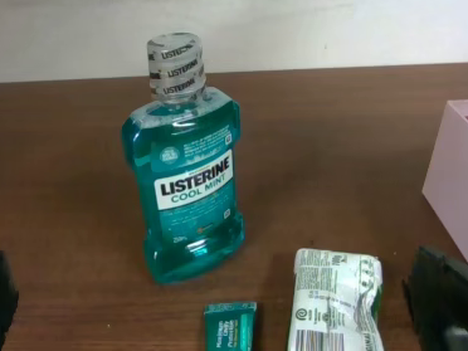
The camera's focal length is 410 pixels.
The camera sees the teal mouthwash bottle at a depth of 24 centimetres.
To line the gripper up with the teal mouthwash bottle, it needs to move 2 centimetres to the left.
